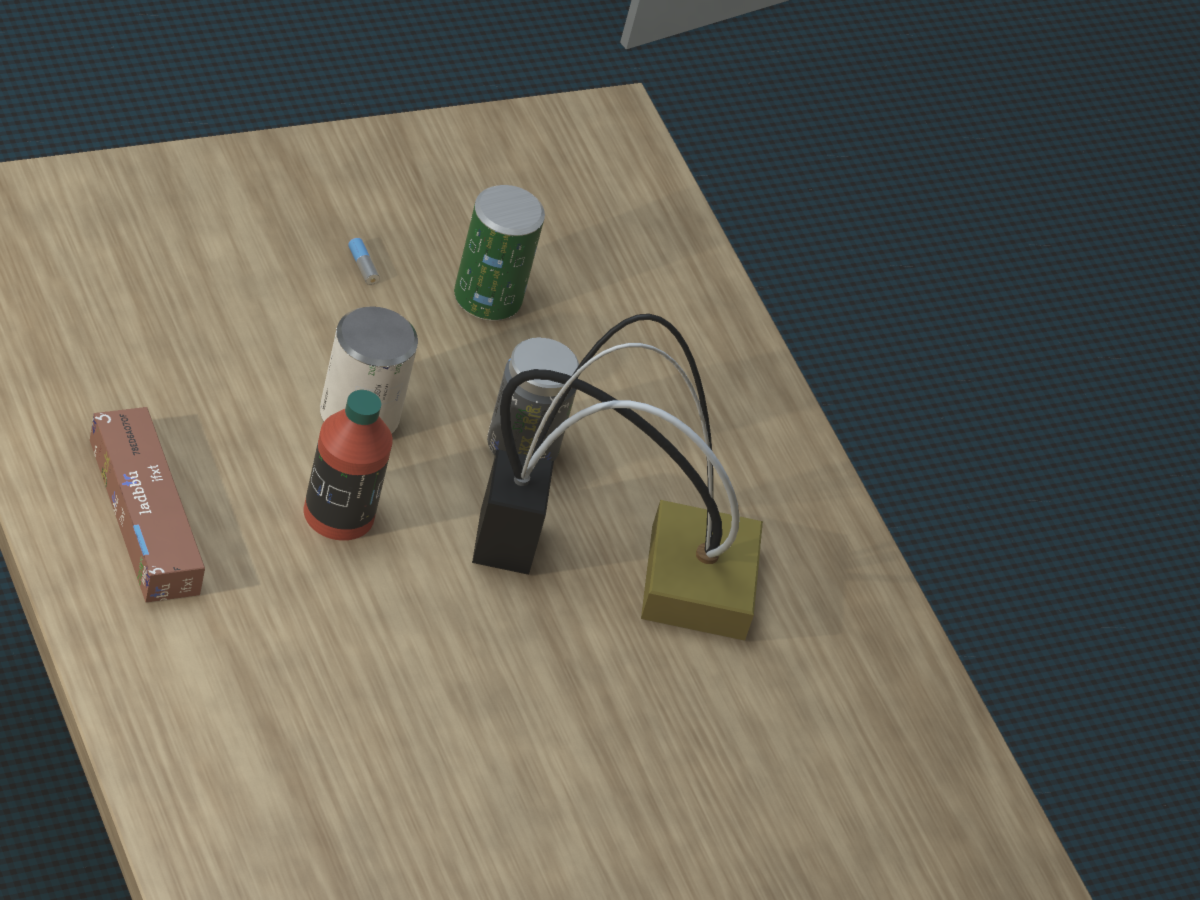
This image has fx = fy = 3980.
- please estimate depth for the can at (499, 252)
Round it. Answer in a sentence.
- The depth is 12 ft.
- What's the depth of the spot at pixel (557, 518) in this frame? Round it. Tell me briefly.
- Maybe 12 ft.
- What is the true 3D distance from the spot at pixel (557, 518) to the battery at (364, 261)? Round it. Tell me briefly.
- About 1 ft apart.
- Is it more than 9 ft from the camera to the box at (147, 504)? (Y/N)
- Y
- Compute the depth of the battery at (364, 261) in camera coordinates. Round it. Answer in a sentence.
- I'd say 12 ft.
